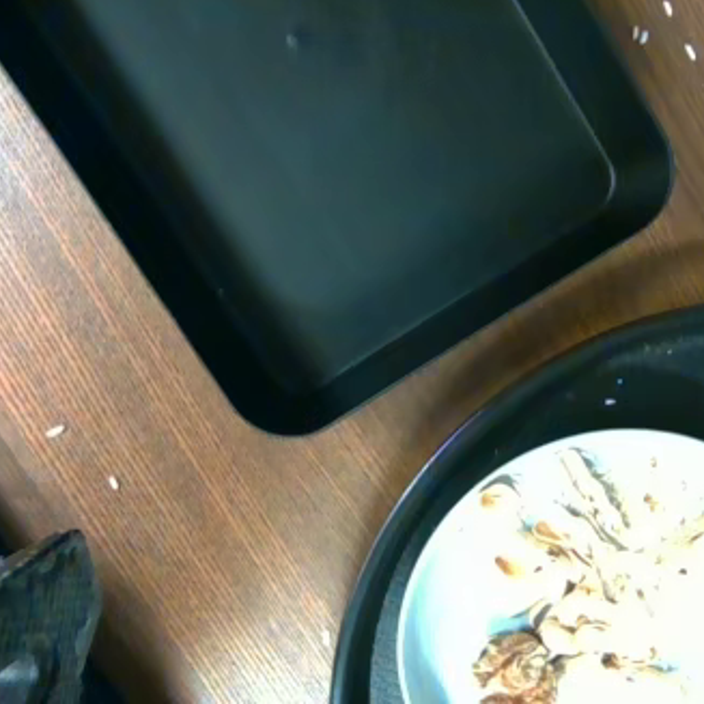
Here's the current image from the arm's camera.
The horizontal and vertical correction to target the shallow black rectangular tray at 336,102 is 4.2 centimeters to the left and 2.6 centimeters up.
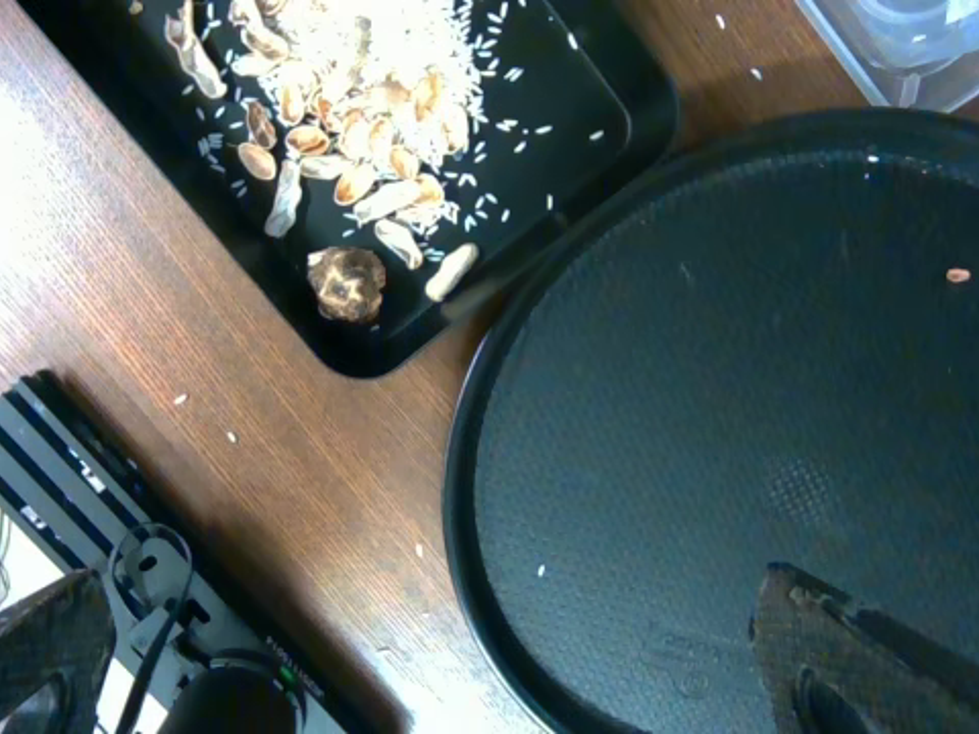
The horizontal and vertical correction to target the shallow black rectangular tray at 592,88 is 7.1 centimeters to the right and 5.5 centimeters up.
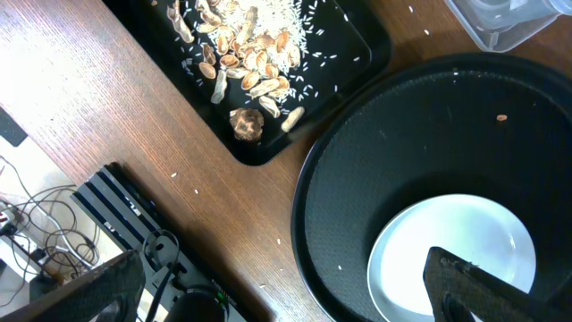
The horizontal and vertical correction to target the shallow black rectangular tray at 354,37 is 7.1 centimeters to the right and 5.6 centimeters up.
